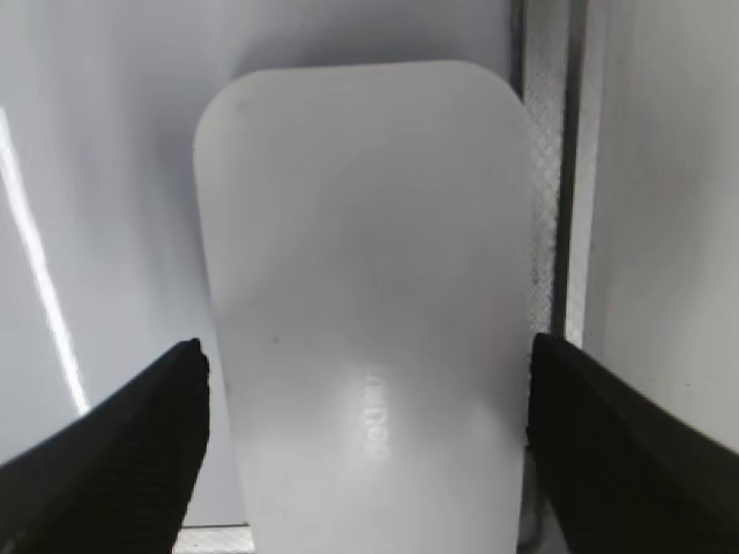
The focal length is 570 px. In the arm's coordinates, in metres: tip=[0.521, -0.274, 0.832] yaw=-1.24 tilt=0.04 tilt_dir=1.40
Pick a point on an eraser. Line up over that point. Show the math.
Eraser: at (370, 277)
Where the gripper would land: (366, 375)
Error right in the picture ≈ 0.001 m
Error up in the picture ≈ 0.023 m
Picture right, in the arm's axes = (cos(yaw), sin(yaw)) = (cos(-1.24), sin(-1.24)) = (0.325, -0.946)
Picture up, in the arm's axes = (-sin(yaw), cos(yaw)) = (0.946, 0.325)
Move = error right × picture right + error up × picture up = 0.001 × (0.325, -0.946) + 0.023 × (0.946, 0.325) = (0.022, 0.007) m
New position = tip + move = (0.521, -0.274) + (0.022, 0.007) = (0.543, -0.267) m
Distance to move = √(0.022² + 0.007²) = 0.023 m
Lined up already (within 0.02 m)? 0.023 ≥ 0.02, so no
